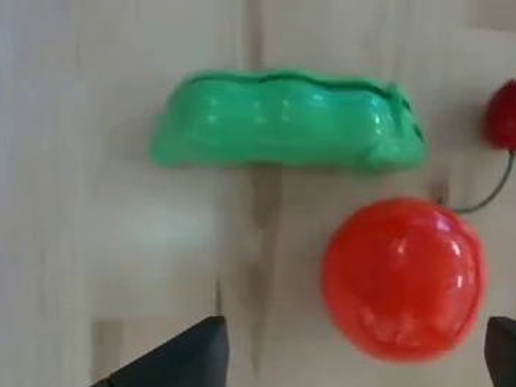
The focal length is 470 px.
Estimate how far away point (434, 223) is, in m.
0.15
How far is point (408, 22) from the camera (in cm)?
17.4
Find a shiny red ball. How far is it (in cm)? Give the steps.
Position in the image: (403, 264)
Endpoints: (403, 198), (403, 361)
Apparent size = 361 - 198 = 163 px
True size ≈ 5.4 cm
Depth = focal length × true size / apparent size = 470 × 5.4 / 163 = 15.6 cm
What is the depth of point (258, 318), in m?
0.17
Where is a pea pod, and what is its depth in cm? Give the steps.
Position in the image: (297, 119)
Endpoints: (162, 115), (416, 124)
Apparent size = √((416 - 162)² + (124 - 115)²) = 254 px
True size ≈ 8.1 cm
Depth = focal length × true size / apparent size = 470 × 8.1 / 254 = 15.0 cm
